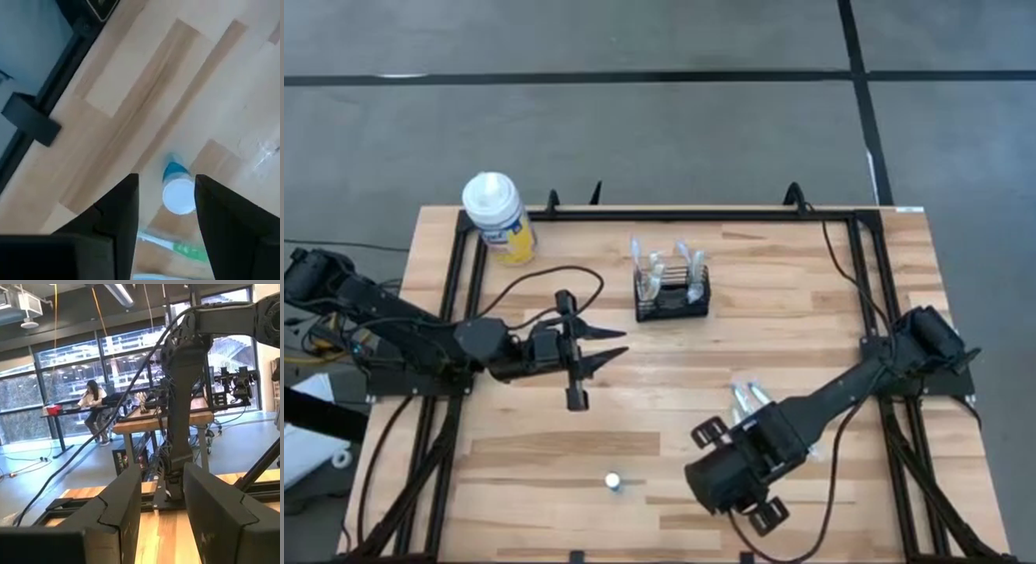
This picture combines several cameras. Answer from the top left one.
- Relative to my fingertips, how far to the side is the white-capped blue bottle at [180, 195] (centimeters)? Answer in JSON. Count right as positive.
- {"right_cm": 1.1}
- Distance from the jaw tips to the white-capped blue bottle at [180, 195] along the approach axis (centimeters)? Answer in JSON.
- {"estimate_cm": 3.4}
